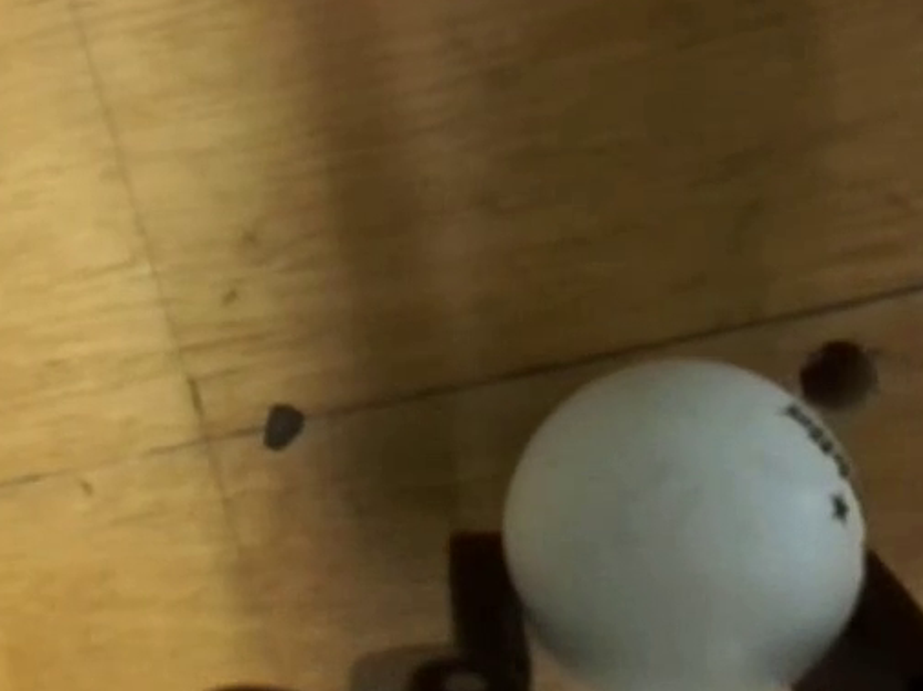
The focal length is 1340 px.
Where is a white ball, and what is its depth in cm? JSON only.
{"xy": [684, 534], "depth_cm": 14.3}
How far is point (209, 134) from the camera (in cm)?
16.4
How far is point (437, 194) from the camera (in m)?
0.164
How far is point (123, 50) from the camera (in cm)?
16.2
